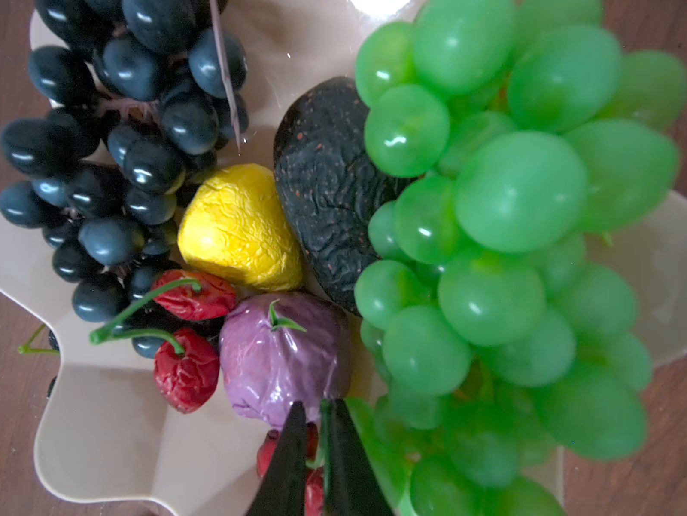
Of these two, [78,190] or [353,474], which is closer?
[353,474]

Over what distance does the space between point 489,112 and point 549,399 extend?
0.062 m

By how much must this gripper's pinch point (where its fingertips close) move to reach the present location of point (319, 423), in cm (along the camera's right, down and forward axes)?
(0.0, 1.2, 1.9)

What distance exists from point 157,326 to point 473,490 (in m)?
0.126

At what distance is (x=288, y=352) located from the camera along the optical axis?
0.105 meters

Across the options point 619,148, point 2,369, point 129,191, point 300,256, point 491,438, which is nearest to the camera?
point 619,148

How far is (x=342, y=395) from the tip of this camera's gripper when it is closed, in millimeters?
25

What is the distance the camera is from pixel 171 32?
77mm

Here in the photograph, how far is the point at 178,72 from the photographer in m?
0.089

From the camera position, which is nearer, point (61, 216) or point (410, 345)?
point (410, 345)

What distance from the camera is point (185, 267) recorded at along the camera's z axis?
13.2 centimetres

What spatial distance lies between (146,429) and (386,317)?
0.447ft

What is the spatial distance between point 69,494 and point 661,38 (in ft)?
1.019

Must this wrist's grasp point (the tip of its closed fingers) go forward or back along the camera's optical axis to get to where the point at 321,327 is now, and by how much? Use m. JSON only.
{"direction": "forward", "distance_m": 0.019}

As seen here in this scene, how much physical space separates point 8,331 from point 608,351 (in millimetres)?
348

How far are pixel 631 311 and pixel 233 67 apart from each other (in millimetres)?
122

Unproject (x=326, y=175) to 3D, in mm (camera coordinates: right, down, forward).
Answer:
(-6, -25, 94)

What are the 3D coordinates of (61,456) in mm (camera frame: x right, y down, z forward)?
(-123, 81, 117)

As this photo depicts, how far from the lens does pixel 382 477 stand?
9.1 cm

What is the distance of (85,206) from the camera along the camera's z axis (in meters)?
0.096

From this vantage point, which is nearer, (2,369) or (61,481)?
(61,481)

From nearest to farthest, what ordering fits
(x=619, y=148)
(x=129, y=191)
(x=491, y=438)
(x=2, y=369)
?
1. (x=619, y=148)
2. (x=491, y=438)
3. (x=129, y=191)
4. (x=2, y=369)

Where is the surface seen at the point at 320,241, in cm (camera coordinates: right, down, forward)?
(-0.9, -0.6, 10.4)

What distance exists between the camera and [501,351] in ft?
0.215

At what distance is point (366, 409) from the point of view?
0.110m

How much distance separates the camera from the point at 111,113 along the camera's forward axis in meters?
0.108

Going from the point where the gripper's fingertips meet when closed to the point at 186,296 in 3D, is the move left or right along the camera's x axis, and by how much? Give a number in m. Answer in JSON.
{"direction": "left", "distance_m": 0.049}
